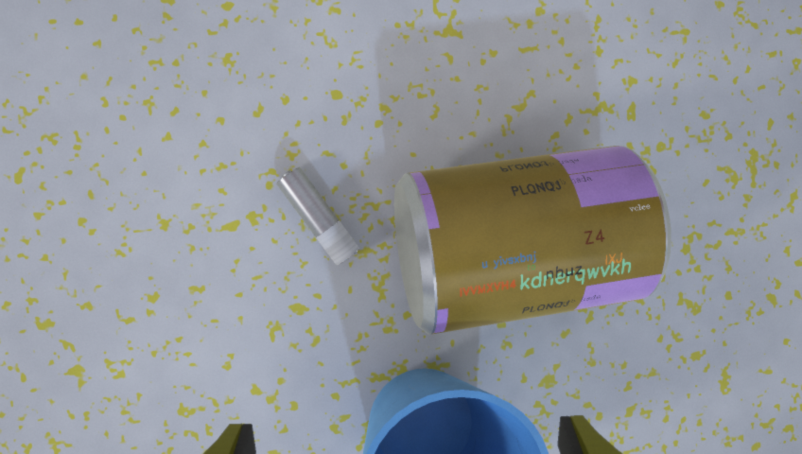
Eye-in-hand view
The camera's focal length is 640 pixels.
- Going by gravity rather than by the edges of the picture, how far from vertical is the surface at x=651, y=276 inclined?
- approximately 53°
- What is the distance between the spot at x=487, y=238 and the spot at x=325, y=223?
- approximately 8.7cm
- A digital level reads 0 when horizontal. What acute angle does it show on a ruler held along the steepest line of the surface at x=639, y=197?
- approximately 21°
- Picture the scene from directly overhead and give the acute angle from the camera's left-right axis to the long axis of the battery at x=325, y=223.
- approximately 54°
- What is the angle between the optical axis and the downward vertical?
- approximately 9°
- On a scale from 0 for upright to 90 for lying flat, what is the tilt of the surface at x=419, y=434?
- approximately 90°
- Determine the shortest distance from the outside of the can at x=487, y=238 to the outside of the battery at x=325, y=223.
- approximately 1.9cm
